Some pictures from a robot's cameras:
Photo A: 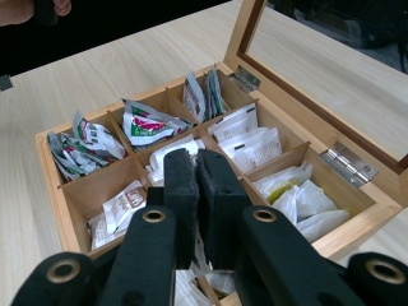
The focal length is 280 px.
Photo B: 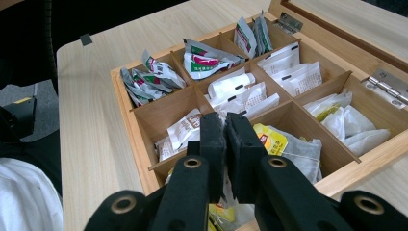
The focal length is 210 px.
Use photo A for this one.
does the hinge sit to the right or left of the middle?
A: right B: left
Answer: A
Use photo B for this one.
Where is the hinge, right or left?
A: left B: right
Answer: B
